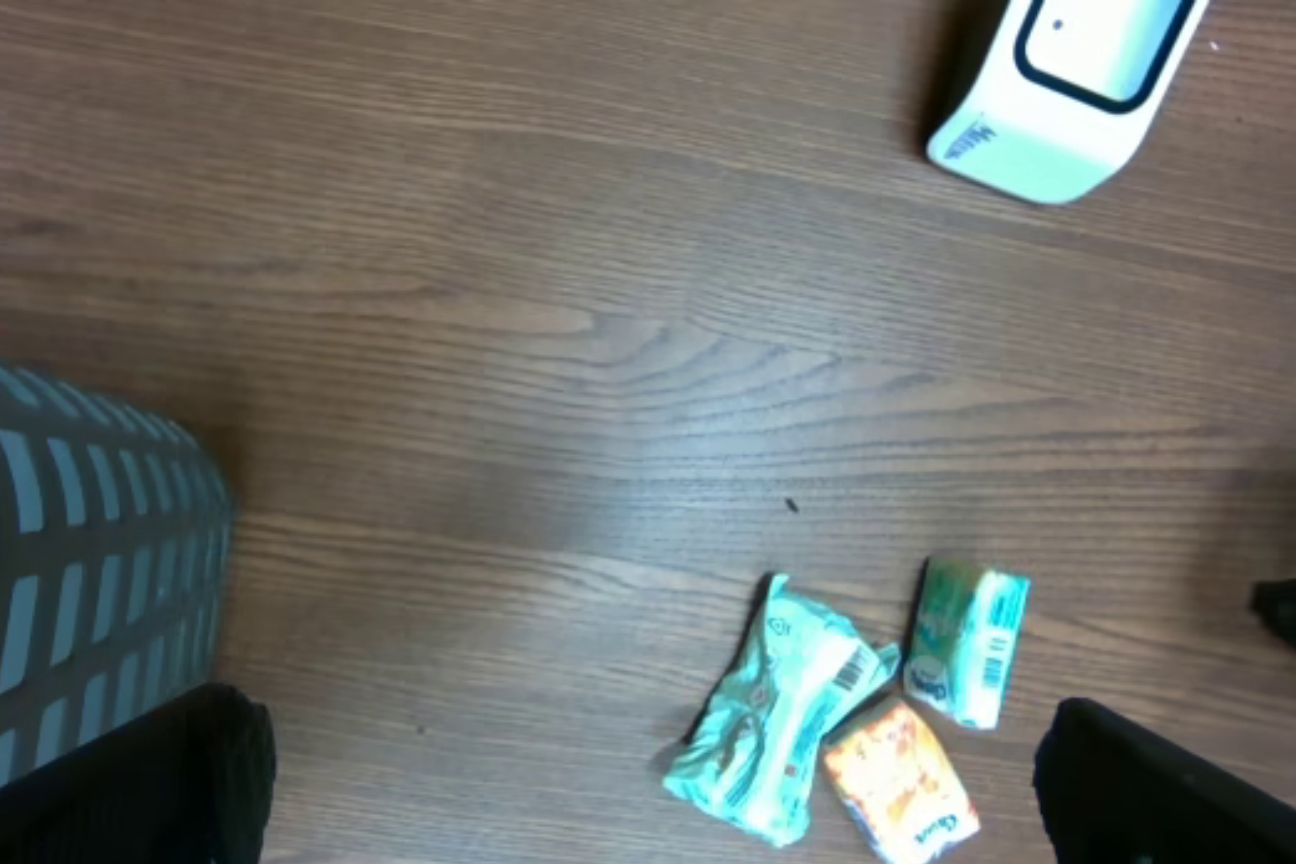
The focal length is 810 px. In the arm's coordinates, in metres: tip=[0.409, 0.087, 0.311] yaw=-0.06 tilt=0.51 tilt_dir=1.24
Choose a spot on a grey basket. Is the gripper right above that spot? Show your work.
Grey basket: at (33, 609)
Where the gripper would land: (552, 534)
Gap right in the picture ≈ -0.130 m
Gap up in the picture ≈ -0.004 m
Picture right, in the arm's axes = (cos(yaw), sin(yaw)) = (cos(-0.06), sin(-0.06)) = (0.998, -0.060)
Picture up, in the arm's axes = (-sin(yaw), cos(yaw)) = (0.060, 0.998)
Move = gap right × picture right + gap up × picture up = -0.130 × (0.998, -0.060) + (-0.004) × (0.060, 0.998) = (-0.130, 0.004) m
Target = tip + move = (0.409, 0.087) + (-0.130, 0.004) = (0.279, 0.091) m
Distance to move = √((-0.130)² + 0.004²) = 0.130 m
Lined up (within 0.02 m)? 0.130 ≥ 0.02, so no
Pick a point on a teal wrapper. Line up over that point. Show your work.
Teal wrapper: at (805, 674)
Where the gripper would land: (552, 534)
Gap right in the picture ≈ 0.123 m
Gap up in the picture ≈ -0.066 m
Picture right, in the arm's axes = (cos(yaw), sin(yaw)) = (cos(-0.06), sin(-0.06)) = (0.998, -0.060)
Picture up, in the arm's axes = (-sin(yaw), cos(yaw)) = (0.060, 0.998)
Move = gap right × picture right + gap up × picture up = 0.123 × (0.998, -0.060) + (-0.066) × (0.060, 0.998) = (0.119, -0.073) m
Target = tip + move = (0.409, 0.087) + (0.119, -0.073) = (0.528, 0.014) m
Distance to move = √(0.119² + (-0.073)²) = 0.140 m
Already lined up (within 0.02 m)? 0.140 ≥ 0.02, so no
